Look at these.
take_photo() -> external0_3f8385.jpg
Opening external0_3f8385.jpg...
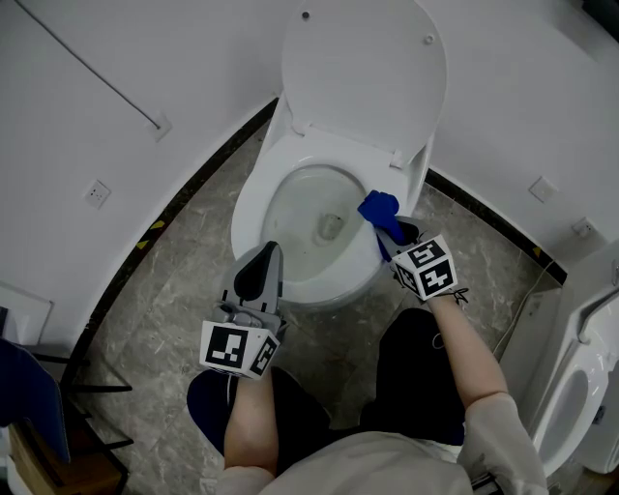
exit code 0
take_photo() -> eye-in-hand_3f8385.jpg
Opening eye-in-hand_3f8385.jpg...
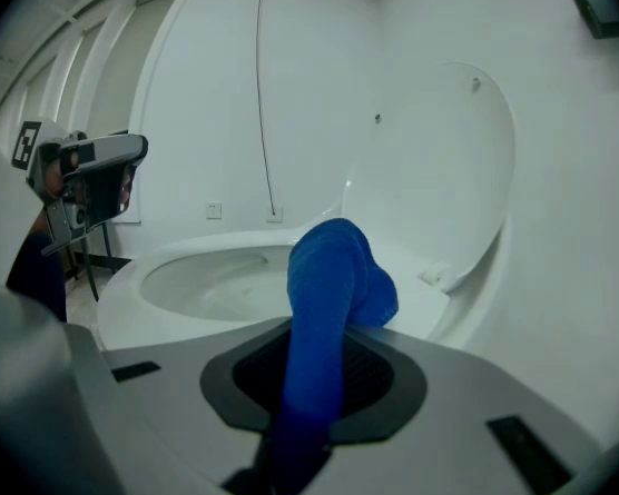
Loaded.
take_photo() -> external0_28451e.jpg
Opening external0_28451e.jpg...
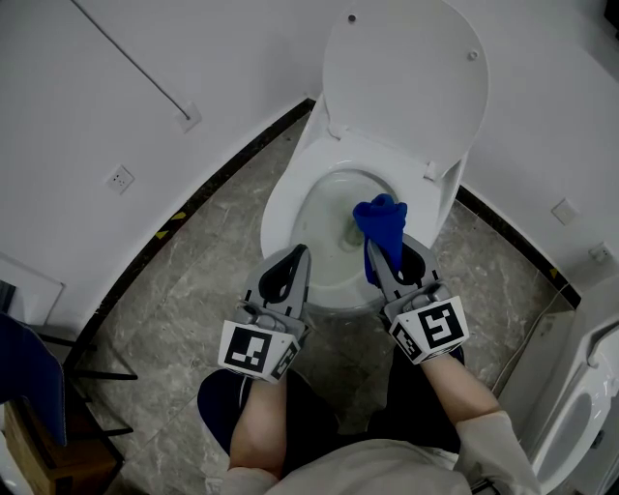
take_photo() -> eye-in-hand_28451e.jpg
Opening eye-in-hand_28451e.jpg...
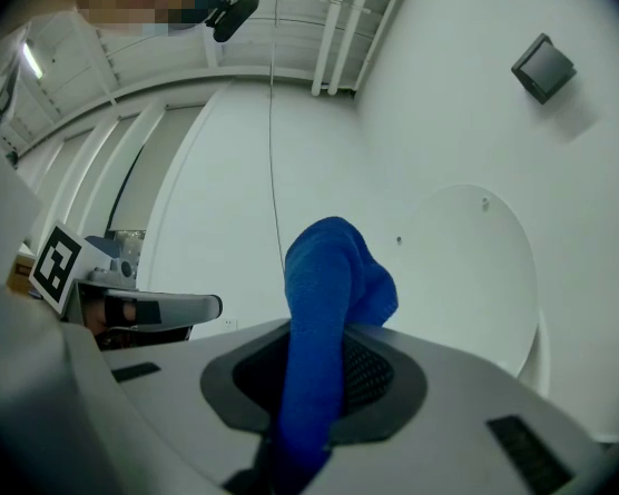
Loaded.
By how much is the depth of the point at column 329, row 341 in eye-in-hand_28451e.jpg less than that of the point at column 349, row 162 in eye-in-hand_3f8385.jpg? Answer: 771 mm
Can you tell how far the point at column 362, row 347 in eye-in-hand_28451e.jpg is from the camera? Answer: roughly 72 mm
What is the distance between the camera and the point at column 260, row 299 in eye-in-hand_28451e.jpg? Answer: roughly 855 mm
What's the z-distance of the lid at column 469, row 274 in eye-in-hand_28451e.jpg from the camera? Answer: roughly 255 mm
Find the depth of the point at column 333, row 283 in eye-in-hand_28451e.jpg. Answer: roughly 94 mm
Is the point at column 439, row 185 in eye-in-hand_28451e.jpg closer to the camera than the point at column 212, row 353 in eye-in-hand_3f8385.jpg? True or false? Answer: false
